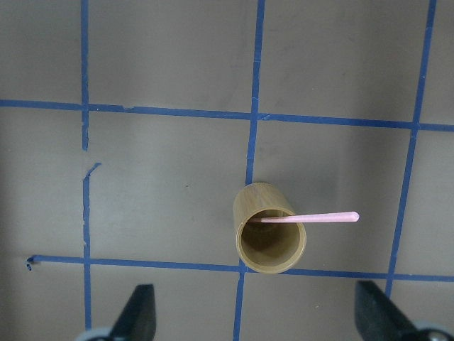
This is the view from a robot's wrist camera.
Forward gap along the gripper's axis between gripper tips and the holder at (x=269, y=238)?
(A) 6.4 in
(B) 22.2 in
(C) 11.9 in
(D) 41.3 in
(C) 11.9 in
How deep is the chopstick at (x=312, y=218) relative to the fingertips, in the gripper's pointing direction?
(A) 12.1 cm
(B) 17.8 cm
(B) 17.8 cm
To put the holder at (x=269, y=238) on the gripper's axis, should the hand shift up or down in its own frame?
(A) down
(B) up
(A) down
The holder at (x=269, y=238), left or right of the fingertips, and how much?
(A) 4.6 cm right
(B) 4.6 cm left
(A) 4.6 cm right
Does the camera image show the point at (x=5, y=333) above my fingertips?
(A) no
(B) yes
(A) no
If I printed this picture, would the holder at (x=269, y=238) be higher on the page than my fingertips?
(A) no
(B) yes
(B) yes
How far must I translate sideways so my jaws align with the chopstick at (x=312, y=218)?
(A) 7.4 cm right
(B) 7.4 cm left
(A) 7.4 cm right
